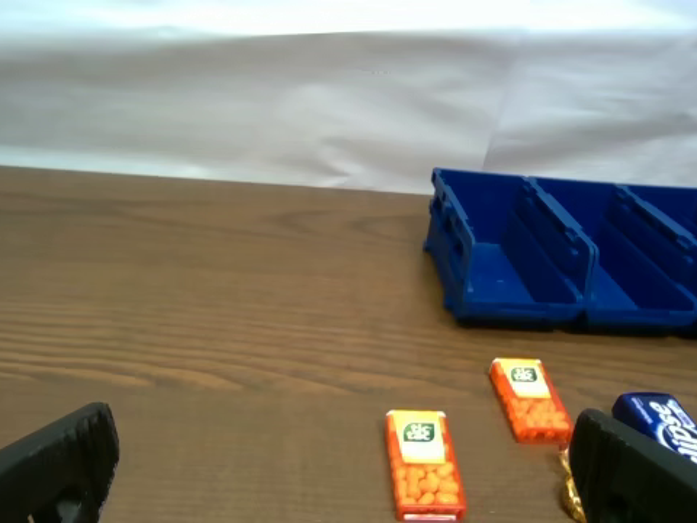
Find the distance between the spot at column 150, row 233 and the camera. around 48.6 cm
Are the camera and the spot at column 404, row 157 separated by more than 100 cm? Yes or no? no
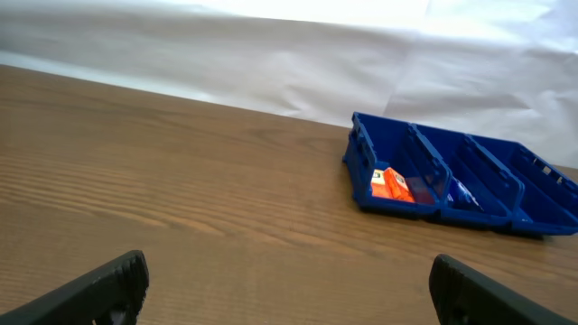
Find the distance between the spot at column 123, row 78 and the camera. around 59.6 cm
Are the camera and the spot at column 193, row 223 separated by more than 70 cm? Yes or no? no
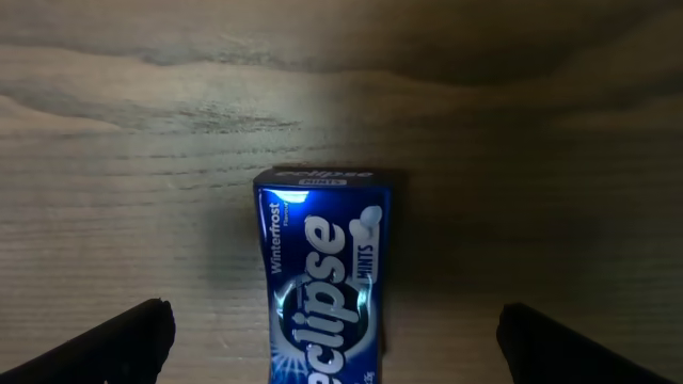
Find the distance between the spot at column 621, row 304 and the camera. around 12.6 cm
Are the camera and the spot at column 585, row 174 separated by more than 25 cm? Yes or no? no
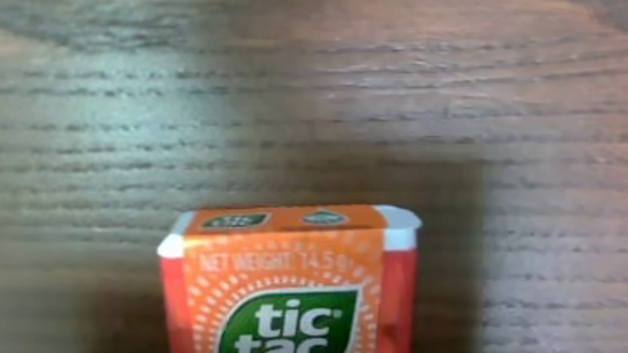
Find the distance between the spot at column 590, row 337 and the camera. around 9.7 cm
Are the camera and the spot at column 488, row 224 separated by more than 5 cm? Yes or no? yes
